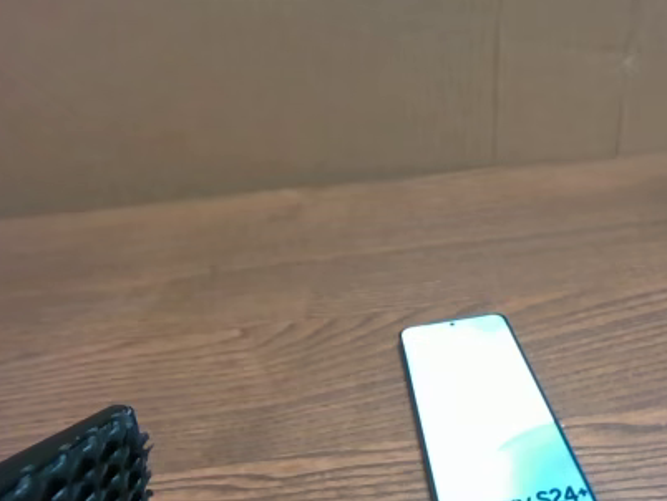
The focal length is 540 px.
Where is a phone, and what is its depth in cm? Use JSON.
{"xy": [508, 483], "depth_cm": 26.4}
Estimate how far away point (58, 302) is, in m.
0.451
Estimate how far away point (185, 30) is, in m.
0.534
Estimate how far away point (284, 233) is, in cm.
52.8
